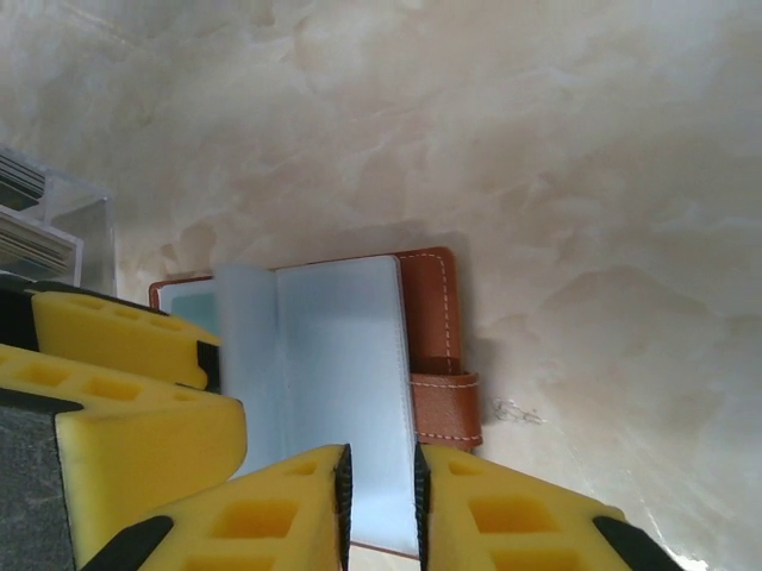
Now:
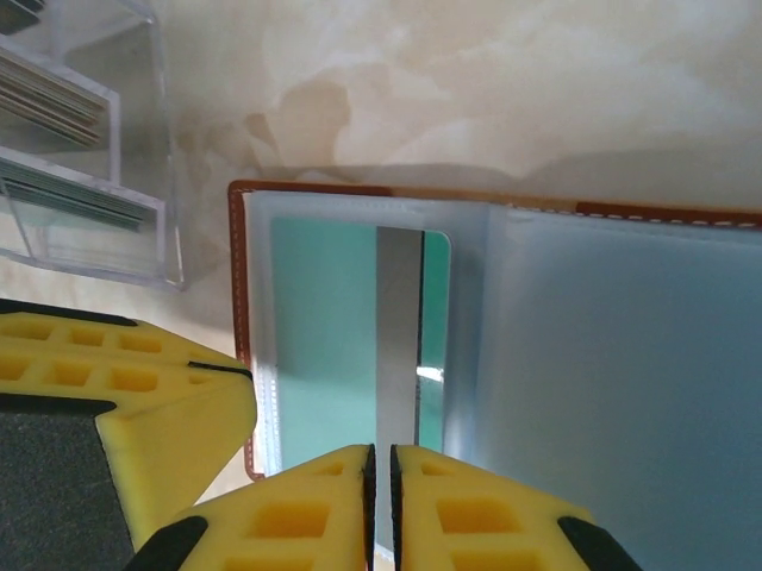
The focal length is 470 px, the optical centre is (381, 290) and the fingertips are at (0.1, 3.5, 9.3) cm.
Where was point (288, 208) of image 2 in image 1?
[183, 292]
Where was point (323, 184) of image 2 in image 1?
[204, 279]
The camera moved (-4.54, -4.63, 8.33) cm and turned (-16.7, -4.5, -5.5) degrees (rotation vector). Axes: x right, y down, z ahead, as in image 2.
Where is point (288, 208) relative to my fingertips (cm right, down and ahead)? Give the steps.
Same point in image 1: (183, 292)
Lens distortion: small
Without the rotation = (183, 292) rotated by (16.7, 4.5, 5.5) degrees = (224, 135)
Disparity in y = 135 - 208 = -73 px
Pixels from centre = 135 - 290 = -155 px
Depth = (focal length × move down - pixels from centre × move ahead) / disparity = (470 × (-4.63) - (-155) × 8.33) / (-73) = (-2176.1 - (-1291.15)) / (-73) = -884.95 / (-73) = 12.1 cm
Right of the camera = (x - centre x) × depth / focal length = (288 - 381) × 12.1 / 470 = -2.4 cm
Down from the camera = (y - centre y) × depth / focal length = (208 - 290) × 12.1 / 470 = -2.1 cm
Offset = (right, down, depth) - fingertips = (-2.4, -2.1, 12.1) - (0.1, 3.5, 9.3) = (-2.5, -5.6, 2.8) cm
Between the fingers? no
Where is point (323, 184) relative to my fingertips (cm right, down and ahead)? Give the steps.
Same point in image 1: (204, 279)
Lens distortion: small
Without the rotation = (204, 279) rotated by (16.7, 4.5, 5.5) degrees = (245, 123)
Disparity in x = 245 - 323 = -78 px
Pixels from centre = 245 - 381 = -136 px
Depth = (focal length × move right - pixels from centre × move ahead) / disparity = (470 × (-4.54) - (-136) × 8.33) / (-78) = (-2133.8 - (-1132.88)) / (-78) = -1000.92 / (-78) = 12.8 cm
Right of the camera = (x - centre x) × depth / focal length = (323 - 381) × 12.8 / 470 = -1.6 cm
Down from the camera = (y - centre y) × depth / focal length = (184 - 290) × 12.8 / 470 = -2.9 cm
Offset = (right, down, depth) - fingertips = (-1.6, -2.9, 12.8) - (0.1, 3.5, 9.3) = (-1.7, -6.4, 3.5) cm
Between the fingers? no
